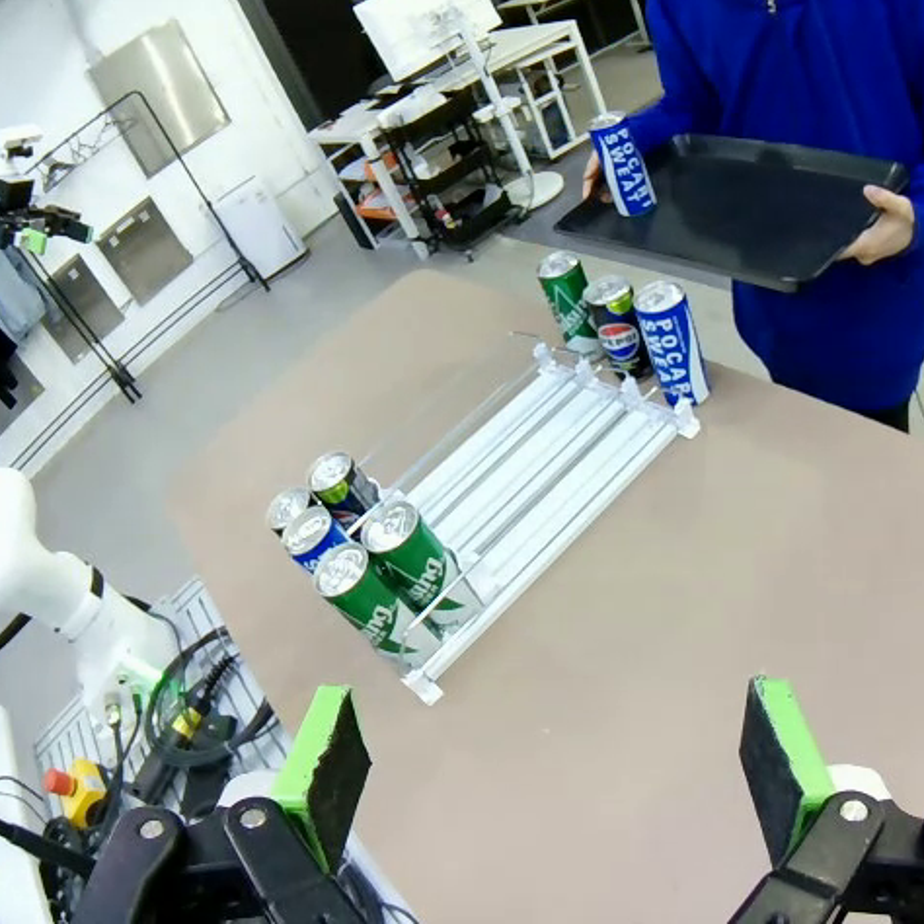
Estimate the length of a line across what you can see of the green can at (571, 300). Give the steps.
Physical size: about 13.0 cm
Opposite edges: (553, 253), (593, 355)
Apparent size = sqrt((593 - 553)^2 + (355 - 253)^2) = 110 px
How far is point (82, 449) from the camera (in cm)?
344.0
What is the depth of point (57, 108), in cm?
288.5
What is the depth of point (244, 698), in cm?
86.5
